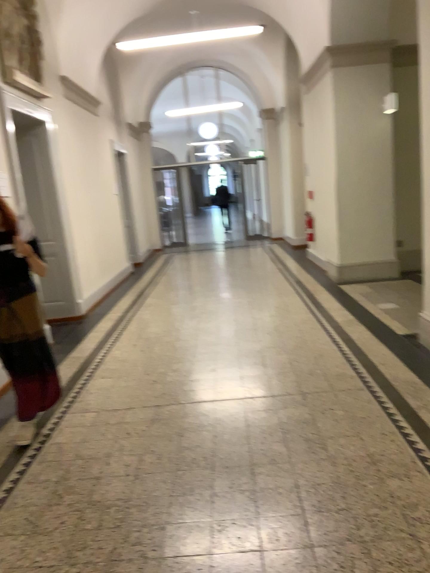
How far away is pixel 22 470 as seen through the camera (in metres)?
2.64

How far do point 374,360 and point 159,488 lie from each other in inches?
79.5

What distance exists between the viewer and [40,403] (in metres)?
3.09

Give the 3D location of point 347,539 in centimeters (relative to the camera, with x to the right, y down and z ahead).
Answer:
(52, 101, 191)

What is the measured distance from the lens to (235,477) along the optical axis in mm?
2391

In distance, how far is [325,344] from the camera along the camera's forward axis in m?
4.13

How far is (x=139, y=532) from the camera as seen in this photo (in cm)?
206

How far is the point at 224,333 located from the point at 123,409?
1.70 meters

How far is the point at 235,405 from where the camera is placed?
3.18 meters

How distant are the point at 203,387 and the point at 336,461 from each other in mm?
1295

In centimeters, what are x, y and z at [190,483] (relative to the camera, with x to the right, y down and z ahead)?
(-13, 98, 237)

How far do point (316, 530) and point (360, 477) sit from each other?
43 cm

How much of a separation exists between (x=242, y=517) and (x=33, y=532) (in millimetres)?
931

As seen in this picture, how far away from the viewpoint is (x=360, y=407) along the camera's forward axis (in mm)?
2951

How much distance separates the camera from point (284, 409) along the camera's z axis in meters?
3.04

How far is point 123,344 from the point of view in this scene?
4.73 metres

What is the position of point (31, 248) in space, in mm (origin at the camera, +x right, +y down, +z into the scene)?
(-1191, -235, 3104)

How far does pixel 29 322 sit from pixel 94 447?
90cm
